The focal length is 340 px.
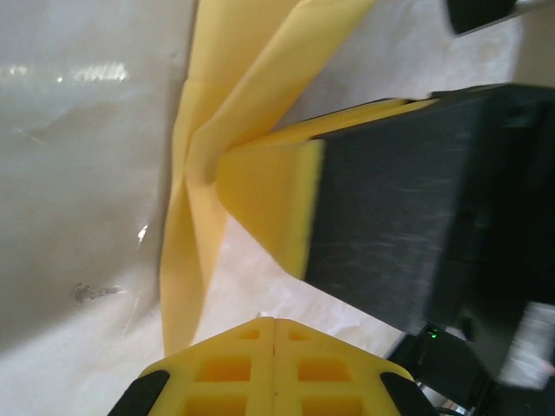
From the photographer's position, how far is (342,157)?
0.227 feet

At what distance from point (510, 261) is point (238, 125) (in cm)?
8.0

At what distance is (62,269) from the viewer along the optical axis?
0.287 ft

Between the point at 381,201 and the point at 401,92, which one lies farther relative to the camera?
the point at 401,92

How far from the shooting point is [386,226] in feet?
0.238

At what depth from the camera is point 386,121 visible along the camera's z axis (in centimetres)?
6.7

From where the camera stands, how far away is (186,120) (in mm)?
100

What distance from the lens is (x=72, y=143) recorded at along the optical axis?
81 millimetres

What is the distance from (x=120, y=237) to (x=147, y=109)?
0.120 ft

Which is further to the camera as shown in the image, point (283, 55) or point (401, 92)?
point (401, 92)

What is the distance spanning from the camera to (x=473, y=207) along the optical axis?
0.243ft

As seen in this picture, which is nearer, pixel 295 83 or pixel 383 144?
pixel 383 144

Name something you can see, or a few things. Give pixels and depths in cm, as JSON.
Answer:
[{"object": "creased paper", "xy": [186, 259], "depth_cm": 11.4}]

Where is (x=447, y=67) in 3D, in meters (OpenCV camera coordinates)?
(0.119, -0.098, 0.230)

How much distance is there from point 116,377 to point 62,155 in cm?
7.3

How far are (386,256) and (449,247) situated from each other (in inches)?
0.57

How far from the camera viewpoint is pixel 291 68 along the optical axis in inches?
3.91

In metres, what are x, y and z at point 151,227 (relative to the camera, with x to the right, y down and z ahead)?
(-0.036, 0.005, 0.103)
